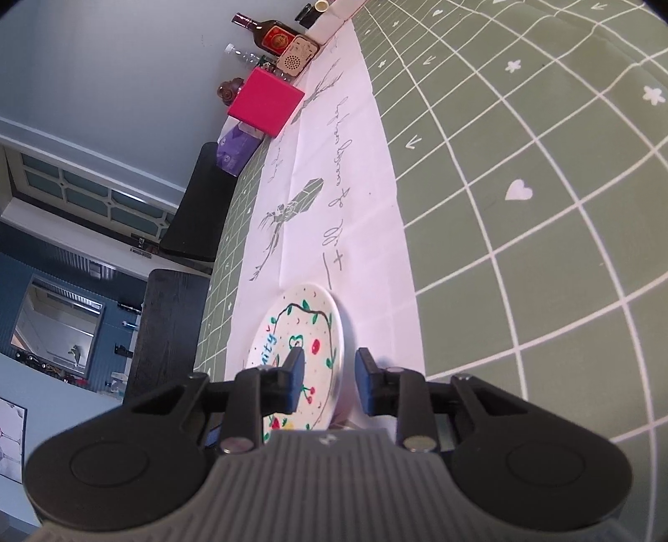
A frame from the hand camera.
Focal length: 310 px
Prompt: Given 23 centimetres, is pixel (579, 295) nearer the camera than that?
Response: Yes.

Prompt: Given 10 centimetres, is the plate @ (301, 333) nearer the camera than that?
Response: No.

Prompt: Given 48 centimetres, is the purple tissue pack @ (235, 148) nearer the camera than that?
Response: No.

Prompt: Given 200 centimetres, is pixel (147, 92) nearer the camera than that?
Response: Yes.

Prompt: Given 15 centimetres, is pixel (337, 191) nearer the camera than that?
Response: No.

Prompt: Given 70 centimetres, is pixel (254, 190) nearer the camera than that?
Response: Yes.

